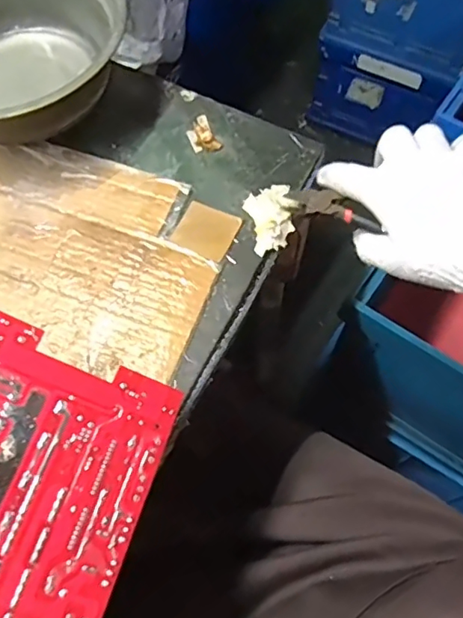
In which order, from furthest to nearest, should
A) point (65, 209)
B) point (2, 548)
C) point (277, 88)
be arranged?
point (277, 88)
point (65, 209)
point (2, 548)

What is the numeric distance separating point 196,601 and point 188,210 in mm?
342

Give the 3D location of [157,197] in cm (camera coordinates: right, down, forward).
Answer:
(-5.8, -8.7, 43.3)

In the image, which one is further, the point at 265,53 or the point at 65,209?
the point at 265,53

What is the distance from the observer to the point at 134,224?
1.386 ft

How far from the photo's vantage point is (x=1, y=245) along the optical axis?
1.360 ft

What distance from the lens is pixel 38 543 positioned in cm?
27.8

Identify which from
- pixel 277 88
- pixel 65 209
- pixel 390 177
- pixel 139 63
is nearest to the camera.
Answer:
pixel 390 177

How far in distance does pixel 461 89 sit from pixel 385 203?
608mm

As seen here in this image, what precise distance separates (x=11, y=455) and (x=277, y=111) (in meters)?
1.407

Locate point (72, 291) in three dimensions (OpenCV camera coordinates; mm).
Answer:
(-116, -12, 399)

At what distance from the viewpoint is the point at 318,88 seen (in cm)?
140.6

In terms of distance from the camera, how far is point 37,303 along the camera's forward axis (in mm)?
393

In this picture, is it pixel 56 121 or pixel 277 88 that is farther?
pixel 277 88

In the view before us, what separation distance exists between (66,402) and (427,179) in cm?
27.9

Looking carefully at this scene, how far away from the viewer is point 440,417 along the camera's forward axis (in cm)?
69.2

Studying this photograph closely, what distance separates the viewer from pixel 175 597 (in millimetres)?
466

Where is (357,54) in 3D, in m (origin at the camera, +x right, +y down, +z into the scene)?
(0.291, -0.581, 1.254)

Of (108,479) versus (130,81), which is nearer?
(108,479)

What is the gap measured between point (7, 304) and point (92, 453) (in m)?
0.147

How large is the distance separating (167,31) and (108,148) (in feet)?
1.894

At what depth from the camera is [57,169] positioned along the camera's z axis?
1.454ft

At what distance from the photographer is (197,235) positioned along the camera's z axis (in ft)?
1.388
